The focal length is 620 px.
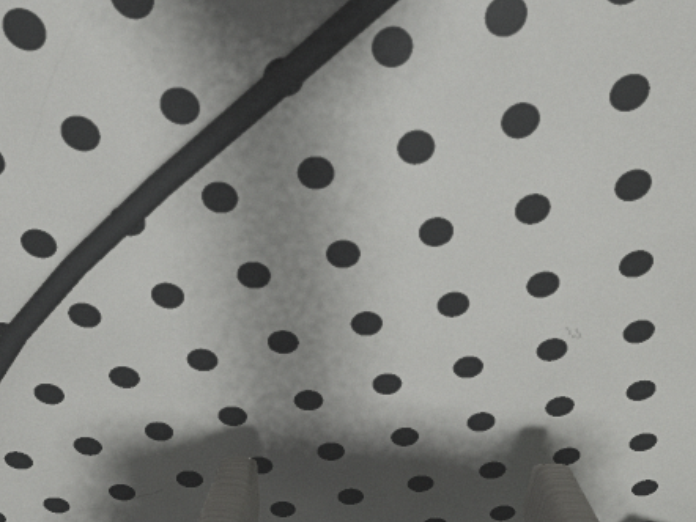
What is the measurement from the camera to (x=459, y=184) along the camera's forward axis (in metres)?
0.10

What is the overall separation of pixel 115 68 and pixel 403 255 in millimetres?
54

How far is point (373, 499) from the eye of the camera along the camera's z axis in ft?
0.47

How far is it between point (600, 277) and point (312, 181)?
0.176 ft

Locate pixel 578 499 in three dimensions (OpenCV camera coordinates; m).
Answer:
(0.041, 0.042, 0.112)

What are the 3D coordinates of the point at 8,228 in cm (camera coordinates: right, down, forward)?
(-5.6, -0.5, 10.0)

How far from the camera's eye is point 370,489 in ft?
0.46

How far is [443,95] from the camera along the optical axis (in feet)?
0.29

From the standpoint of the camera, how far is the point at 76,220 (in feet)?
0.33

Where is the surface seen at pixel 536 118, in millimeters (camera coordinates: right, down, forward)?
(28, -21, 91)

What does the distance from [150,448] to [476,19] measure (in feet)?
0.35

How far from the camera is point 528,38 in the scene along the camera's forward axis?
0.277 ft

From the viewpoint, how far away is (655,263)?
0.11 meters

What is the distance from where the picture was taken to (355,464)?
5.37 inches

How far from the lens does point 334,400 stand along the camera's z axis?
4.92 inches

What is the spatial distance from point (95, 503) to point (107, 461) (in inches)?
0.61
